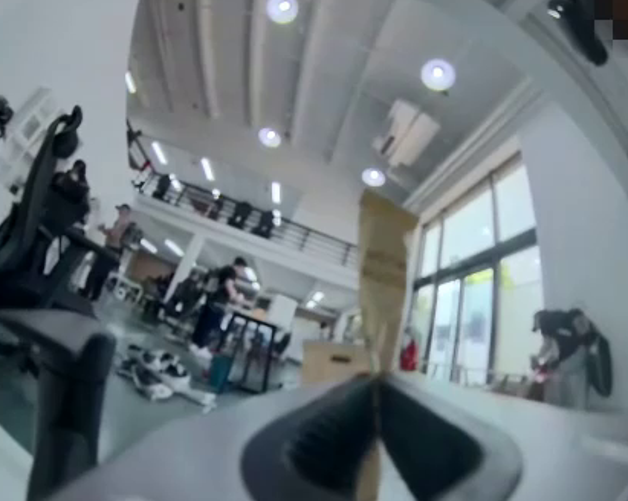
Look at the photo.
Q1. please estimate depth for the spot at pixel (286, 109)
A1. about 6.007 meters

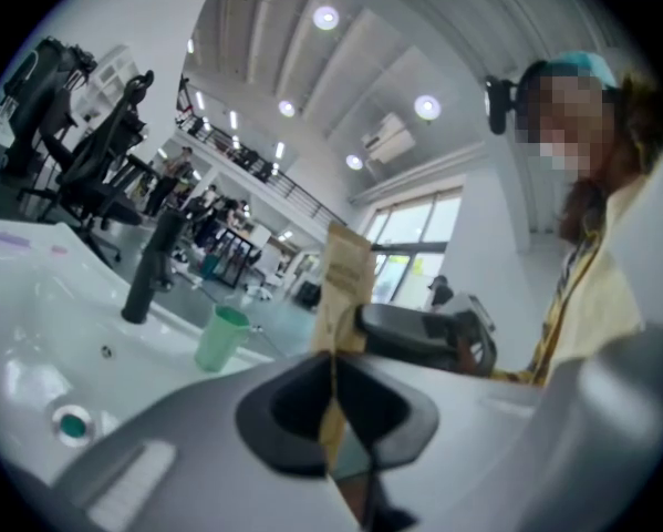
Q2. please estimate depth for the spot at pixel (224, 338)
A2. about 0.201 meters

